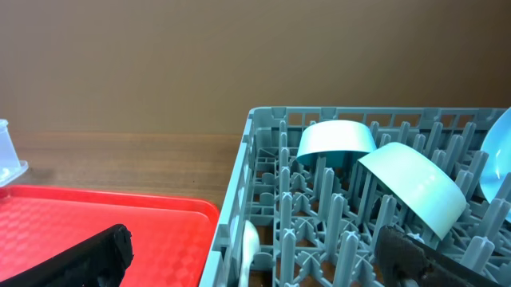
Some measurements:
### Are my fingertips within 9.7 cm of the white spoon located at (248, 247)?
No.

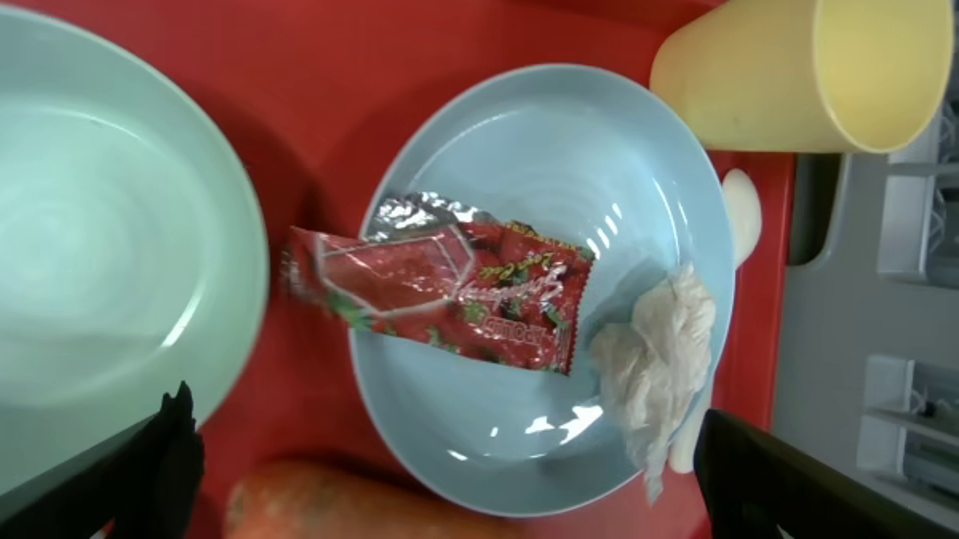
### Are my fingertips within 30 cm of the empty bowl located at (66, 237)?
Yes.

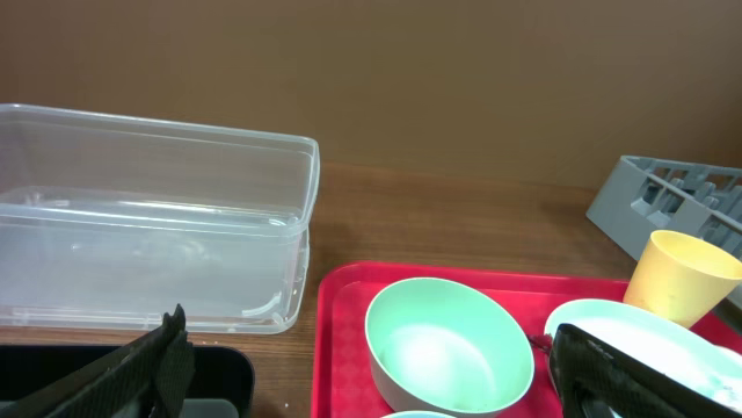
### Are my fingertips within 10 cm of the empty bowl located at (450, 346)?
No.

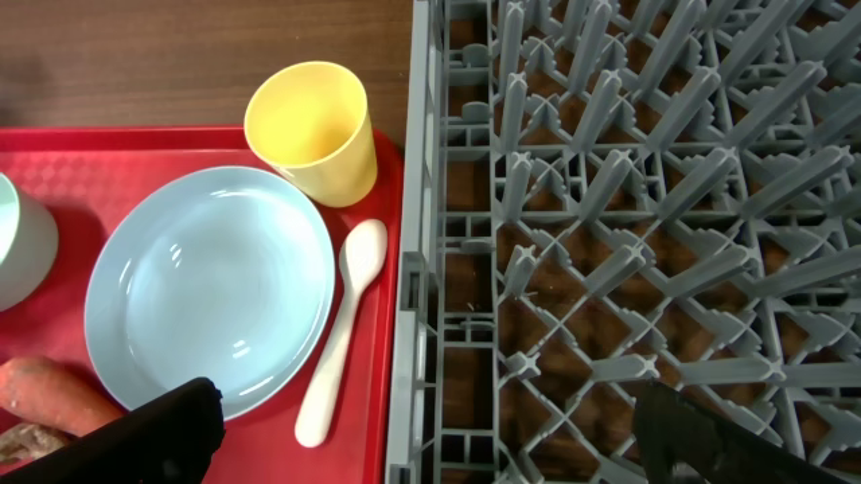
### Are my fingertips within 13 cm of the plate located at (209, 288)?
No.

